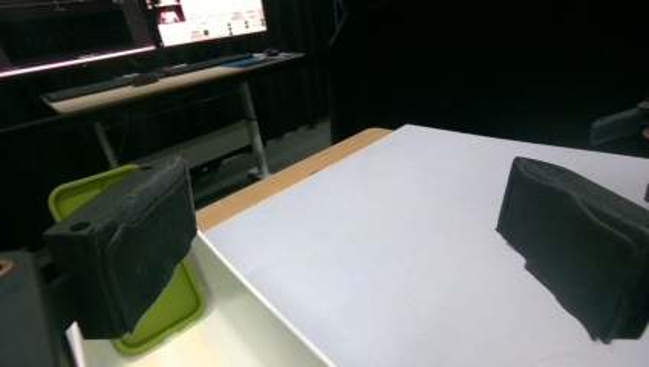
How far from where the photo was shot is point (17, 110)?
152.5cm

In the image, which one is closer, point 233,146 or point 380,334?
point 380,334

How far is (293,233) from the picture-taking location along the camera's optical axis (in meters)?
0.423

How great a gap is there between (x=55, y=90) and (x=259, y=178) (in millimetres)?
1059

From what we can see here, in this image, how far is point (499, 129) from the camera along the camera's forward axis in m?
1.207

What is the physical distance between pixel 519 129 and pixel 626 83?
12.02 inches

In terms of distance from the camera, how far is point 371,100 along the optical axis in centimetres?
162.1

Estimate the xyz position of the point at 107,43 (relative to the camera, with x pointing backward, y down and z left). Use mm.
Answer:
(-1401, -598, 920)

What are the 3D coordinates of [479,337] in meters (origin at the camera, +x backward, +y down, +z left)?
(-0.264, 0.123, -0.125)

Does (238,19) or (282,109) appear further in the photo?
(282,109)

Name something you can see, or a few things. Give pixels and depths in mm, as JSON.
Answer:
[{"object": "phone", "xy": [164, 309], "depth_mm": 300}]

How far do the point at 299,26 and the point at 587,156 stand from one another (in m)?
2.294

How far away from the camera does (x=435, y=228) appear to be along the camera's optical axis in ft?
1.300

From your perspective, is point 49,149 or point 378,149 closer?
point 378,149

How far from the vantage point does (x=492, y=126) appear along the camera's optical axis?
122.8 centimetres

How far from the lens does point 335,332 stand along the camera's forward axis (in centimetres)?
28.4

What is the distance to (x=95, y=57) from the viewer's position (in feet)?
4.535

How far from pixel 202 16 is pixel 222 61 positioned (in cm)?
25.6
